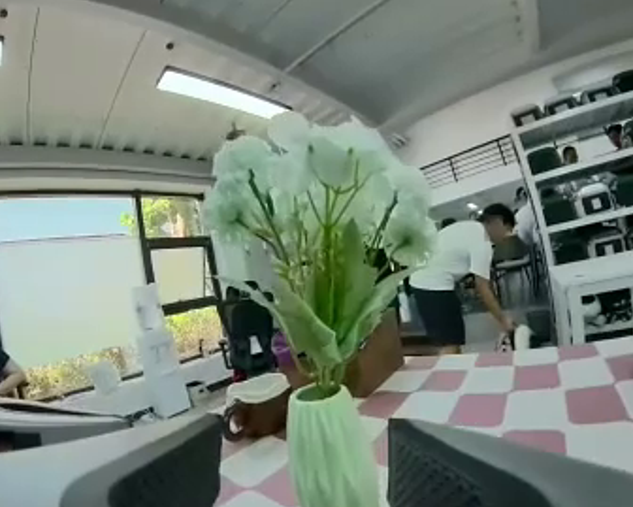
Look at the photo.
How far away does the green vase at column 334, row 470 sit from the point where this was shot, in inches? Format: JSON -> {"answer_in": 5.2}
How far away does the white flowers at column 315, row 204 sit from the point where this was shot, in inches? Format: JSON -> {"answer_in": 5.9}
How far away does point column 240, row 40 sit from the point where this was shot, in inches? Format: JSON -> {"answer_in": 70.8}
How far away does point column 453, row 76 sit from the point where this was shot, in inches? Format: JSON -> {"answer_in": 106.3}
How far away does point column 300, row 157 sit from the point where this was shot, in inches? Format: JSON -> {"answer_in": 5.3}
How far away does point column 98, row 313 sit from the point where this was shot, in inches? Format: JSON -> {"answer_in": 98.7}
